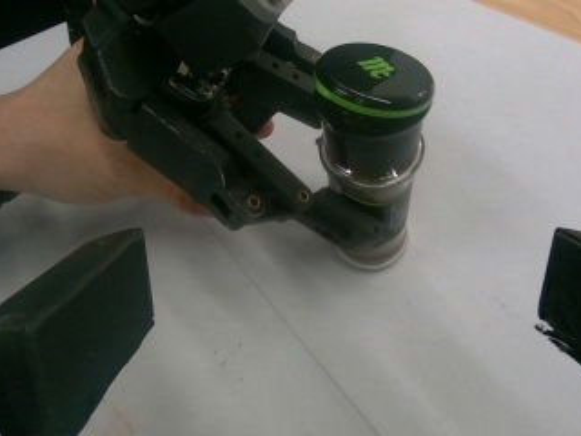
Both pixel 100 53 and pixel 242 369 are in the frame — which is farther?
pixel 242 369

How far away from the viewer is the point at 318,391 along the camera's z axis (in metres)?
0.18

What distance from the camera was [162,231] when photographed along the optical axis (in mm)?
244

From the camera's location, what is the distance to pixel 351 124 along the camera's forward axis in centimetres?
12.8

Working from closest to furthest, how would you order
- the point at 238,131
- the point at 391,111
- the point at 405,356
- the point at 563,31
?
1. the point at 391,111
2. the point at 238,131
3. the point at 405,356
4. the point at 563,31

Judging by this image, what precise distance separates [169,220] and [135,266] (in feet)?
0.56

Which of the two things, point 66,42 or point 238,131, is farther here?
point 66,42

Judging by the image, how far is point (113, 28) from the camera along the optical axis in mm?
130

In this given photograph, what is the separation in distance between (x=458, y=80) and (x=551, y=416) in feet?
0.72

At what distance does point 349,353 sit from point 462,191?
116mm

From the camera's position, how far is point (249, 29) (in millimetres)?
107

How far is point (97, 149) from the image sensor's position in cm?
16.4

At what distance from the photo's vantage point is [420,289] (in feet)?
0.66

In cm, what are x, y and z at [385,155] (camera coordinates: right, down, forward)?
(3.3, -2.2, 13.7)

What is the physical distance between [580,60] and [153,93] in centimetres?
30.1

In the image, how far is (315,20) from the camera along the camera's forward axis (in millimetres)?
350

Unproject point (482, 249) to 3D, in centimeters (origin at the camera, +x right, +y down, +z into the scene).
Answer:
(10.3, 1.7, 20.7)

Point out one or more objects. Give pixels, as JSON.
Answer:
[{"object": "small glass jar", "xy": [369, 195]}]
